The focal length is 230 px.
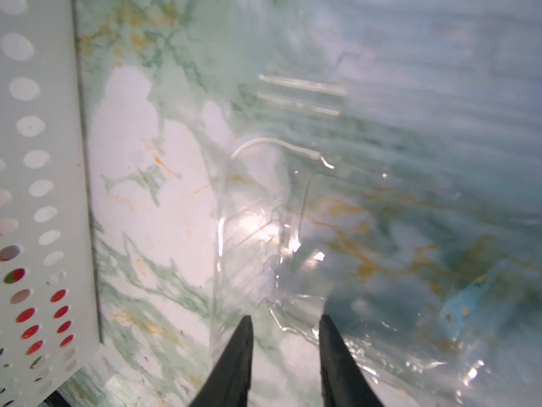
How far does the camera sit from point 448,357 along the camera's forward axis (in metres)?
0.079

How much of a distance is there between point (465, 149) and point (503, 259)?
0.108ft

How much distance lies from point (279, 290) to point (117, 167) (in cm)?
10.9

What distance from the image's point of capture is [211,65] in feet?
0.290

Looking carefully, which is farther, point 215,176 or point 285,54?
point 215,176

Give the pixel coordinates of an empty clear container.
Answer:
[251, 219]

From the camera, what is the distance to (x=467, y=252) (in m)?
0.067

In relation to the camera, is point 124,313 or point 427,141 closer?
point 427,141

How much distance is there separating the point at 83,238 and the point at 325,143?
0.545ft

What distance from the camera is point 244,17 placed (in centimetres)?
7.7

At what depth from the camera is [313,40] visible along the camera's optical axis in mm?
70

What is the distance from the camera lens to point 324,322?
3.48 inches

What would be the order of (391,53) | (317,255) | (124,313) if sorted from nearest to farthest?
(391,53) < (317,255) < (124,313)

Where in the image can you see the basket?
(12, 141)

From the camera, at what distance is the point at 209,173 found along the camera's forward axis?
4.10 inches

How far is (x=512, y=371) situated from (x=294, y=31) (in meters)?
0.125

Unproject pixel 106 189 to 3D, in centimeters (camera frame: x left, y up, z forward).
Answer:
(9.8, 0.8, 14.0)

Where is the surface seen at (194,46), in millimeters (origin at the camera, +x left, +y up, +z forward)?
(30, 58, 89)

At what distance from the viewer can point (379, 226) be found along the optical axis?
7.7 centimetres
